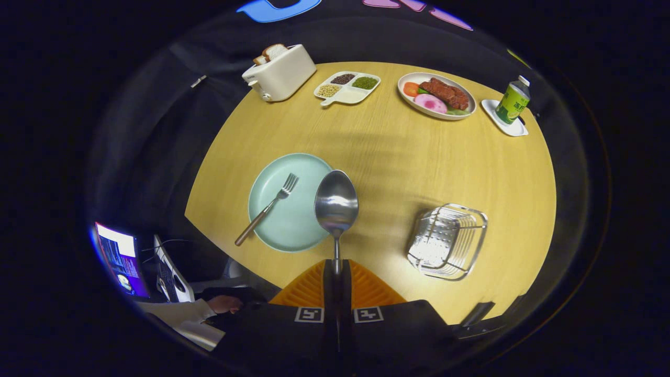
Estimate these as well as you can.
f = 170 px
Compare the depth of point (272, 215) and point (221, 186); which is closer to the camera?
Point (272, 215) is closest.
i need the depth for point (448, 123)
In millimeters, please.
Approximately 289 millimeters.
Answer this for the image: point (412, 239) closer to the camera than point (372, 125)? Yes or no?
Yes.
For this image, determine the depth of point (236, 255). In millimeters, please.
Estimated at 337 millimeters.
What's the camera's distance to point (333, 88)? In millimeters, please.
380 millimeters or so.
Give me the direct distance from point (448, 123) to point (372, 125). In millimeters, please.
I get 174 millimeters.
